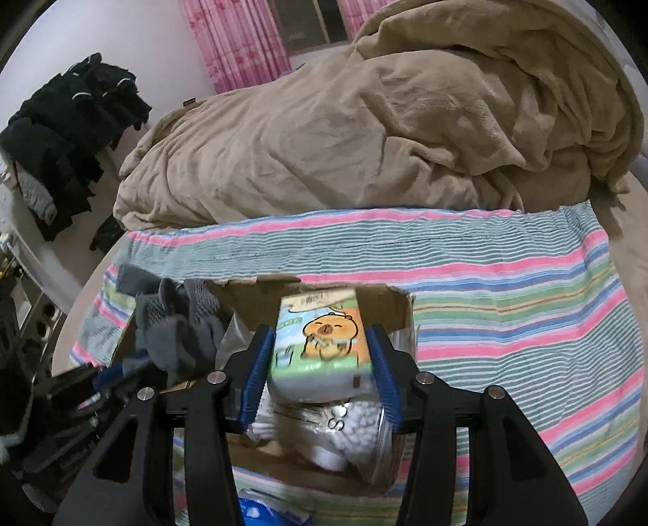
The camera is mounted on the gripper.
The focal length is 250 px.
Suppose you stand behind the camera facing the same way. Which shoulder, right or left, is the striped towel @ <521, 302> closer to?
right
Tapping the striped towel @ <521, 302> on its left edge sends it which way, toward the centre or away from the centre of the image?
away from the centre
